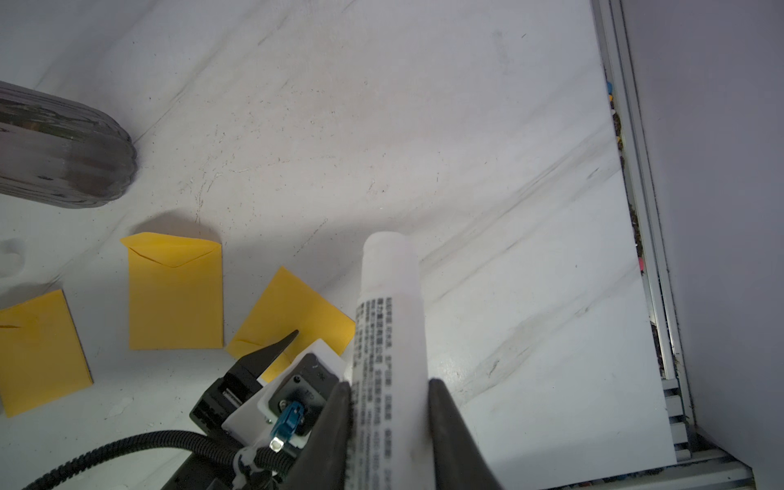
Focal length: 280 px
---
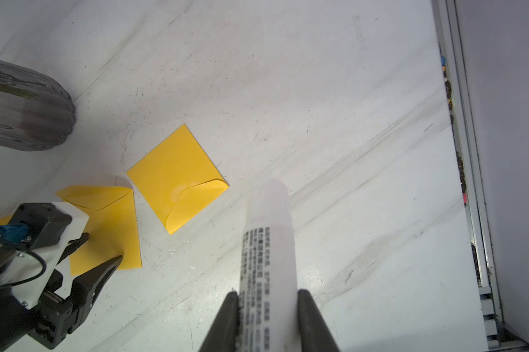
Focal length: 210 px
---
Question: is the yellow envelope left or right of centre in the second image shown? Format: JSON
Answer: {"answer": "left"}

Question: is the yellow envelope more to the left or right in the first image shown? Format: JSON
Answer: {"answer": "left"}

